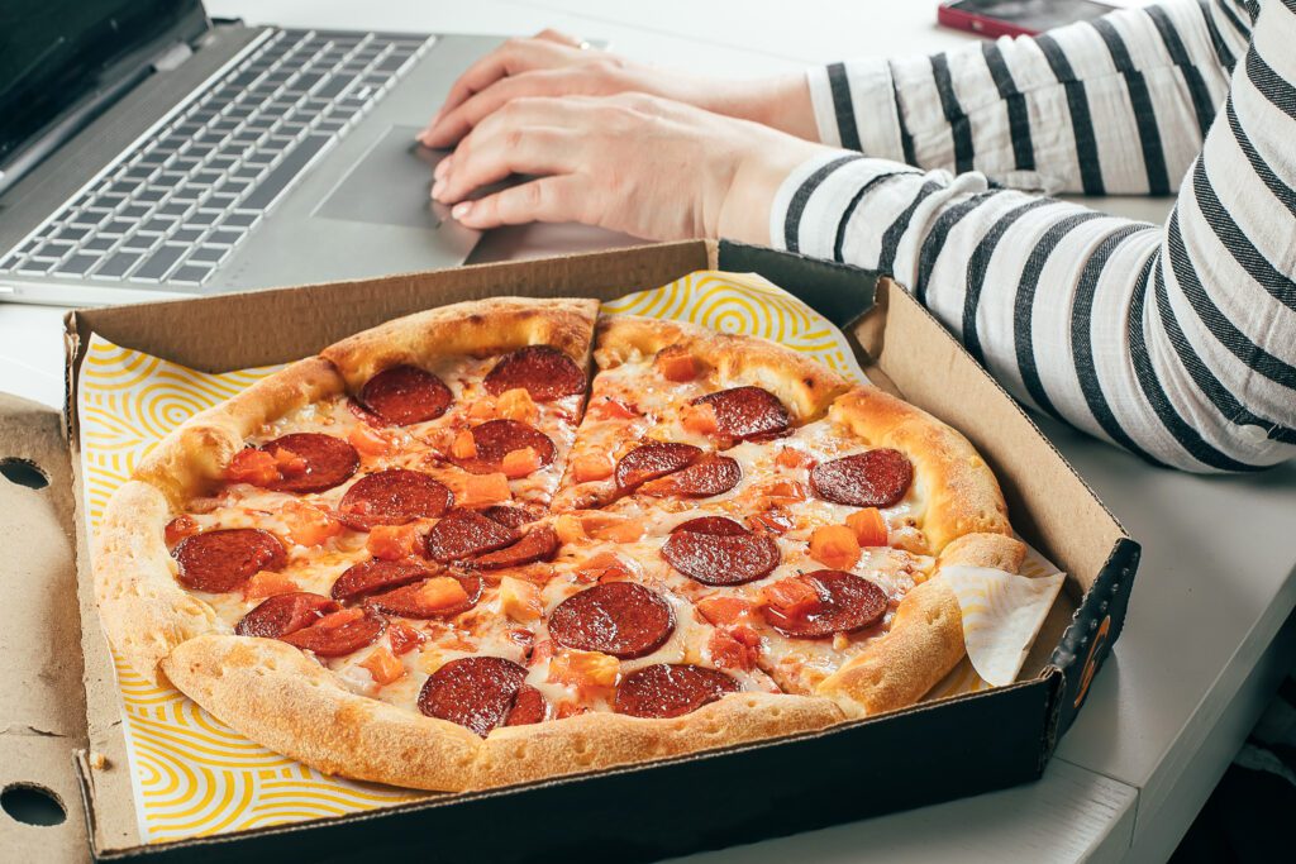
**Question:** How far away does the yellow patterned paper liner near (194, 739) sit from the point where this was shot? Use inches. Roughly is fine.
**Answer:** 26 inches

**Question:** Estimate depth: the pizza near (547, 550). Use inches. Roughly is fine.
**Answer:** 29 inches

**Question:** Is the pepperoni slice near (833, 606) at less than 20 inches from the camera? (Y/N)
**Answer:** N

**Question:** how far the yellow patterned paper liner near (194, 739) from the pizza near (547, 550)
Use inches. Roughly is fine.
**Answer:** 6 inches

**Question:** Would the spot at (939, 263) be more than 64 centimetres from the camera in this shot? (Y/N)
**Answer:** Y

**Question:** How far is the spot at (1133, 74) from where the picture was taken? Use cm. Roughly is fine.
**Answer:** 95 centimetres

